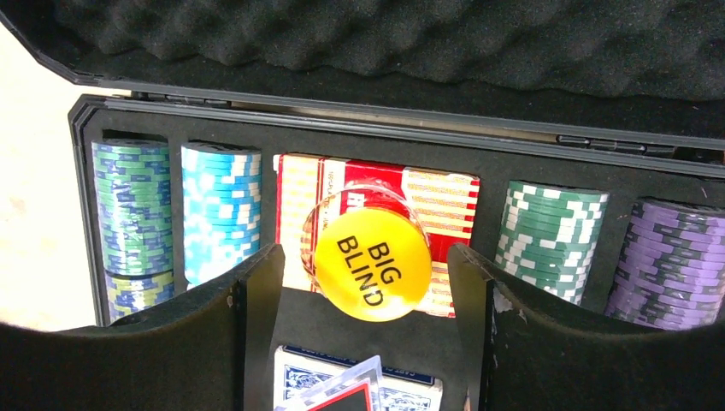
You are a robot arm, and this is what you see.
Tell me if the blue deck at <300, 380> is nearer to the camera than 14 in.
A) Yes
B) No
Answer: A)
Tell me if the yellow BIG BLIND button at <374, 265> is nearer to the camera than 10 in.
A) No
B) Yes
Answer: B)
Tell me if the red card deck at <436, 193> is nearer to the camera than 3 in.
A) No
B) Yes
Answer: A)
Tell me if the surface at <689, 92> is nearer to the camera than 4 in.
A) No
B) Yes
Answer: A)
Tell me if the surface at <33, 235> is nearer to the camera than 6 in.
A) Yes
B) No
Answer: B)
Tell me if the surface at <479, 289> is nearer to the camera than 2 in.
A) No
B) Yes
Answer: A)
